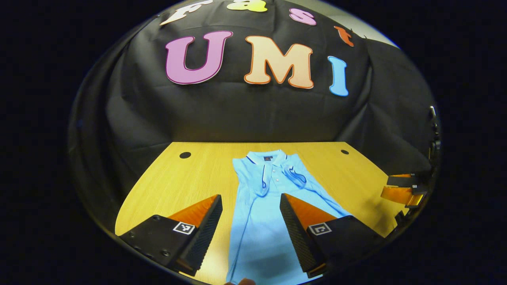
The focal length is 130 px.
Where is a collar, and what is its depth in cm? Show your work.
Position in the image: (254, 156)
Edges: (246, 157), (287, 157)
Apparent span = 287 - 246 = 41 px
True span ≈ 16.9 cm
Depth = focal length × true span / apparent span = 130 × 16.9 / 41 = 53.6 cm
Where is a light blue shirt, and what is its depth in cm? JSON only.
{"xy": [271, 172], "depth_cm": 41.1}
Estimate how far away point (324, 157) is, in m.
0.52
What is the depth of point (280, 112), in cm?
56.0
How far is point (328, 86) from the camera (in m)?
0.50
